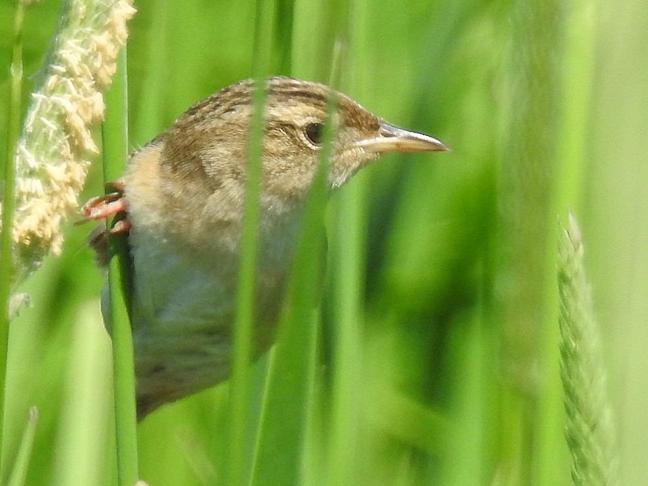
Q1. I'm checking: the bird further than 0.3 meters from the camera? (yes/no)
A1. No

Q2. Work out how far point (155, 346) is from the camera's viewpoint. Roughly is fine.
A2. Approximately 0.24 meters.

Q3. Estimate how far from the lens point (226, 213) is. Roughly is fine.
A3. I'd say 0.23 meters.

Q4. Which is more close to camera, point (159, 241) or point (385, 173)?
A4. That would be point (159, 241).

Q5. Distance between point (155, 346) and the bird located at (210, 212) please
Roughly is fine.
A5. I'd say 0.02 meters.

